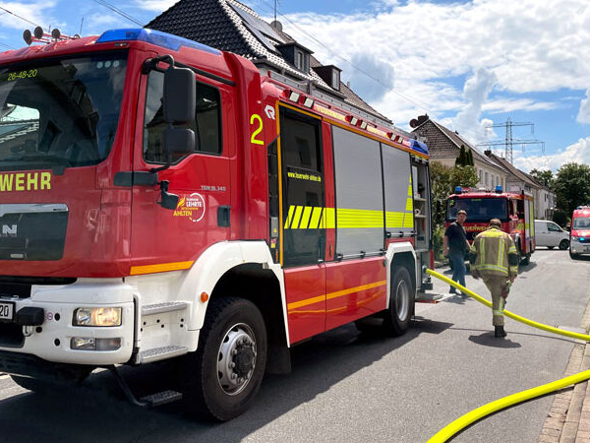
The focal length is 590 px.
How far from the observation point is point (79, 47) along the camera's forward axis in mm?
4348

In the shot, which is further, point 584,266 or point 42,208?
point 584,266

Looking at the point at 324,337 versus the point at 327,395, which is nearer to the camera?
the point at 327,395

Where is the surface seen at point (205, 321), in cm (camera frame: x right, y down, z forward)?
(-69, 76, 456)

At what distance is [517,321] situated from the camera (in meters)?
9.50

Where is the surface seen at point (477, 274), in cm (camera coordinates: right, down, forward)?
(272, 78, 865)

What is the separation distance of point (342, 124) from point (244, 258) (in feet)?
8.67

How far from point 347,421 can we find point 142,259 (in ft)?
7.11

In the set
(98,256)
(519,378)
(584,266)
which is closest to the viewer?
(98,256)

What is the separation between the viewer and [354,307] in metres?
6.88

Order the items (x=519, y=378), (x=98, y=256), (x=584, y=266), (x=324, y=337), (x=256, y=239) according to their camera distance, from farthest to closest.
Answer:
(x=584, y=266) → (x=324, y=337) → (x=519, y=378) → (x=256, y=239) → (x=98, y=256)

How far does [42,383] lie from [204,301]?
2311 millimetres

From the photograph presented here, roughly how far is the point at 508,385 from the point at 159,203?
3985mm

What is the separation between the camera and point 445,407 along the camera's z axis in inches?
205

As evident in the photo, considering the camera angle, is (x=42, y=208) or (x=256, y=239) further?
(x=256, y=239)

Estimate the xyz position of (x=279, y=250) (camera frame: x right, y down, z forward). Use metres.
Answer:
(-0.14, 0.27, 5.41)

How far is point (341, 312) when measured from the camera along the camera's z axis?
6540 millimetres

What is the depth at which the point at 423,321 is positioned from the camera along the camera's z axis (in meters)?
9.70

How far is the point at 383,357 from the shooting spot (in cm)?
717

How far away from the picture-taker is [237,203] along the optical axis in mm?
4966

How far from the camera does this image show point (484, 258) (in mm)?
8650

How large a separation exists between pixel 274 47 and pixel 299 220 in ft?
71.7

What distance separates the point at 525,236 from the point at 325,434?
60.0 ft
